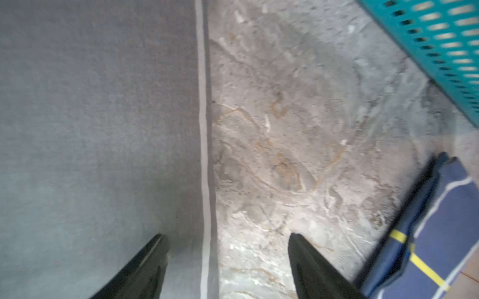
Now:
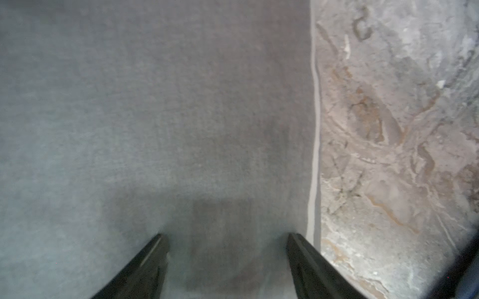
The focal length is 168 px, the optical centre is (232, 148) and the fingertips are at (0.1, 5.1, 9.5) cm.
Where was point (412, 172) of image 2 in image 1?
[325, 208]
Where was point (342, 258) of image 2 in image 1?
[274, 279]
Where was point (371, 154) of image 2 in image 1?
[292, 200]
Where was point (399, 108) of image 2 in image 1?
[312, 163]
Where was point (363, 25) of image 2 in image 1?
[279, 106]
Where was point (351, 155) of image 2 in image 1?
[276, 202]
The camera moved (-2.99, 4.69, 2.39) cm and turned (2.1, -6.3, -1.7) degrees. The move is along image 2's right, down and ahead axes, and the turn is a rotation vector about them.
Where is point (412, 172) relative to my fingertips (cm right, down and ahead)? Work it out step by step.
In image 1: (325, 208)
Lens distortion: small
With the camera's turn undone = (325, 208) rotated by (-2.1, 6.3, 1.7) degrees = (350, 223)
Parallax in x = 350 − 412 = -62 px
Pixels from centre = 350 − 232 = 118 px
Depth = (focal length × move right − pixels from centre × move ahead) / parallax = (168 × (-2.99) − 118 × 2.39) / (-62) = (-502.32 − 282.02) / (-62) = -784.34 / (-62) = 12.7 cm
Right of the camera = (x − centre x) × depth / focal length = (412 − 232) × 12.7 / 168 = 13.6 cm
Down from the camera = (y − centre y) × depth / focal length = (172 − 148) × 12.7 / 168 = 1.8 cm
Offset = (right, down, depth) − fingertips = (13.6, 1.8, 12.7) − (0.1, 5.1, 9.5) = (13.5, -3.3, 3.2) cm
If I closed now, would that point be between the fingertips? no
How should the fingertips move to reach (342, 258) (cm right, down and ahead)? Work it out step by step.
In image 1: (274, 279)
Lens distortion: small
With the camera's turn undone = (274, 279) rotated by (-2.1, 6.3, 1.7) degrees = (292, 296)
Parallax in x = 292 − 342 = -50 px
Pixels from centre = 292 − 232 = 60 px
Depth = (focal length × move right − pixels from centre × move ahead) / parallax = (168 × (-2.99) − 60 × 2.39) / (-50) = (-502.32 − 143.4) / (-50) = -645.72 / (-50) = 12.9 cm
Right of the camera ≈ 8.5 cm
Down from the camera ≈ 7.9 cm
Offset = (right, down, depth) − fingertips = (8.5, 7.9, 12.9) − (0.1, 5.1, 9.5) = (8.4, 2.8, 3.4) cm
If I closed now, would that point be between the fingertips? no
